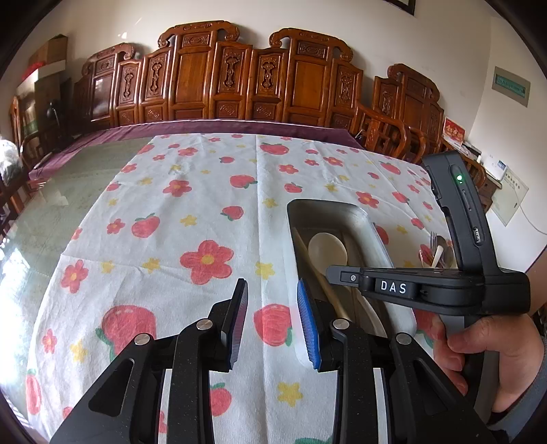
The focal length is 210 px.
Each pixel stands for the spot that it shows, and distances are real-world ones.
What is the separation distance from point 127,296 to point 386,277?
0.263 meters

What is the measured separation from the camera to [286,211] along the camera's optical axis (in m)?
0.255

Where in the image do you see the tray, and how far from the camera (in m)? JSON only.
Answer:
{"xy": [364, 239], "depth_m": 0.284}

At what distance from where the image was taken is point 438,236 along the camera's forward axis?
0.338m

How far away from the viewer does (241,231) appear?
30.3 centimetres

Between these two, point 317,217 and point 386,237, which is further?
point 386,237

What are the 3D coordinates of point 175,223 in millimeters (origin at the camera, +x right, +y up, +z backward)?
(-149, 13, -295)

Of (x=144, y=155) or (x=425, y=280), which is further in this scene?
(x=144, y=155)

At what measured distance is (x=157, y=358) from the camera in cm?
6.3

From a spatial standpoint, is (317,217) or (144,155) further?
(144,155)

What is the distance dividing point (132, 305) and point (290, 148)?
522 mm

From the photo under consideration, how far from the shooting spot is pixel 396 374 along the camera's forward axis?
0.052m

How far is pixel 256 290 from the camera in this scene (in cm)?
23.8

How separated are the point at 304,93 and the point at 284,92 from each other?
0.387 ft

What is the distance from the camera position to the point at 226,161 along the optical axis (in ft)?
1.478

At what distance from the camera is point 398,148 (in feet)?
2.434

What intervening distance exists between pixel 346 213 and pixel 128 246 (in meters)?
0.325

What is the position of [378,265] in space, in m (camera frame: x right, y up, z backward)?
(0.136, -0.043, -0.246)
